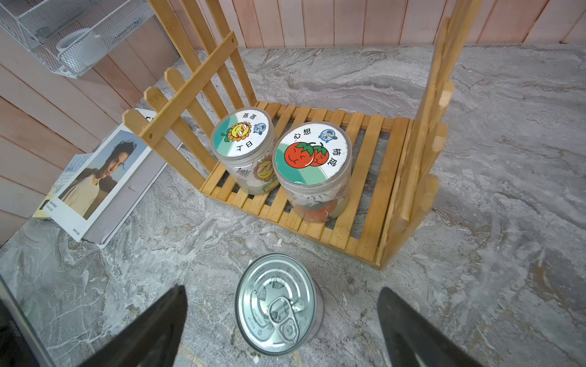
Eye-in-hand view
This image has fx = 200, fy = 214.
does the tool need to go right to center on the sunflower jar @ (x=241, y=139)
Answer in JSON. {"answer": false}
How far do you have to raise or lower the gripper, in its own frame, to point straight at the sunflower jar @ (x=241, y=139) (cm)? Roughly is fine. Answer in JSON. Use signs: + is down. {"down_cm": -2}
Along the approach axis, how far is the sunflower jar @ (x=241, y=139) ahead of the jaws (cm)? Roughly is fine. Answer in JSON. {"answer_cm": 18}
